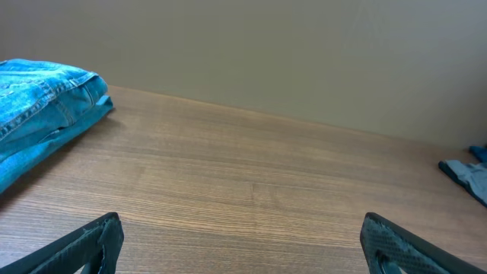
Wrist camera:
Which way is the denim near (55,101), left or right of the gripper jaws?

Left.

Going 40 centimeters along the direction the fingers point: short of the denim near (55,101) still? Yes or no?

No.

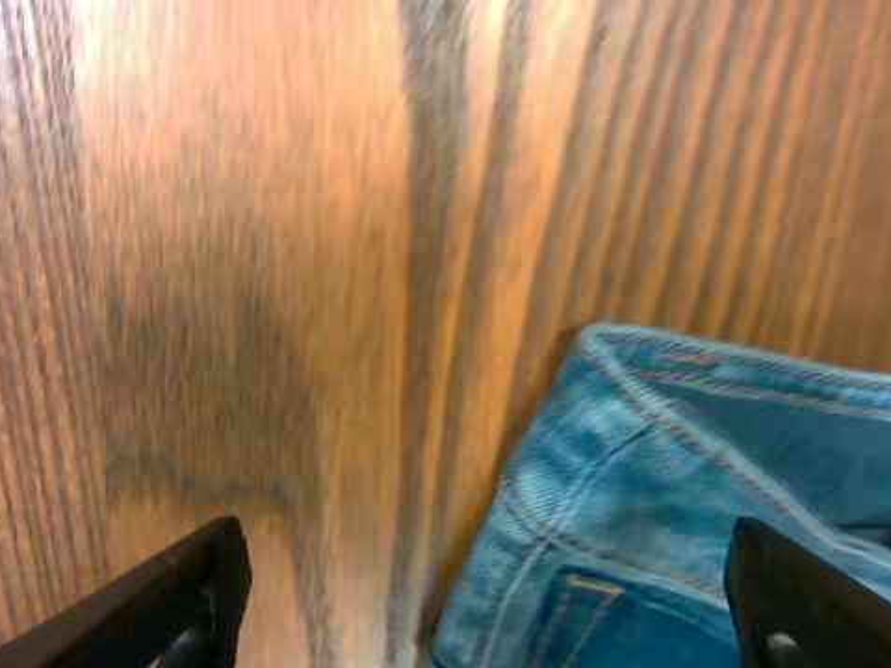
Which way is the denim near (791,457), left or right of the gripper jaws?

Right.

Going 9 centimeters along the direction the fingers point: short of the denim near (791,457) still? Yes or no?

No.

